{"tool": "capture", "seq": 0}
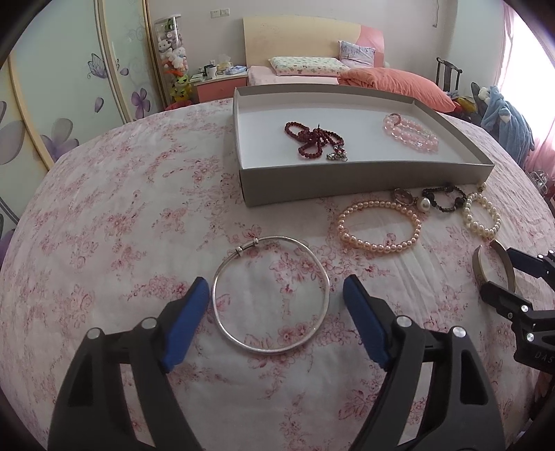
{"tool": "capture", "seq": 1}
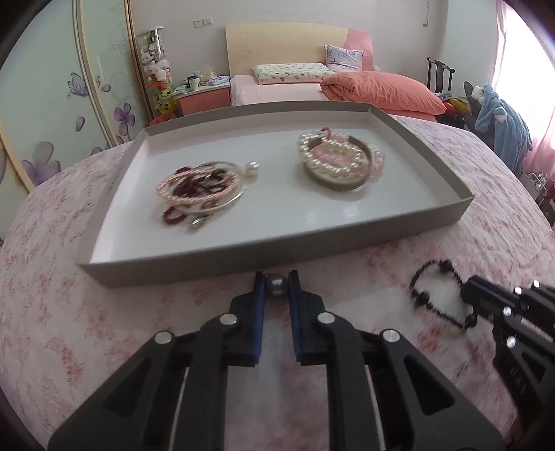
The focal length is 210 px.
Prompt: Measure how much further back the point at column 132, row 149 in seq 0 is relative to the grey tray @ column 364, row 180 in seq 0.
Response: roughly 7.7 centimeters

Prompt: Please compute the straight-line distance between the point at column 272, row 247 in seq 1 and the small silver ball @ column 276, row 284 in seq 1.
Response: roughly 2.4 centimeters

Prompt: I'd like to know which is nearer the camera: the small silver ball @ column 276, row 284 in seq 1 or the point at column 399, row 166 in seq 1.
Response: the small silver ball @ column 276, row 284 in seq 1

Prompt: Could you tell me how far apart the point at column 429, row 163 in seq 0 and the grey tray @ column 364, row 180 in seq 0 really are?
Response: roughly 6.9 centimeters

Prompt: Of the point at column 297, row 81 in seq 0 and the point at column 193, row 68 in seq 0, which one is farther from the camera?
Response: the point at column 193, row 68 in seq 0

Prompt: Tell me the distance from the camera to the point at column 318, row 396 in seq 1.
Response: roughly 8.5 centimeters

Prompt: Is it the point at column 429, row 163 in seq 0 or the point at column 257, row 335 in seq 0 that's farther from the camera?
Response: the point at column 429, row 163 in seq 0

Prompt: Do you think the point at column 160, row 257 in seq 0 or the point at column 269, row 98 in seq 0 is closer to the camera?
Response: the point at column 160, row 257 in seq 0

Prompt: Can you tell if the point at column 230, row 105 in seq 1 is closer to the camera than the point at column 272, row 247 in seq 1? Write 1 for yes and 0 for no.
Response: 0

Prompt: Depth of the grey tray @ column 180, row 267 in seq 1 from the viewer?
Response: roughly 11.2 centimeters

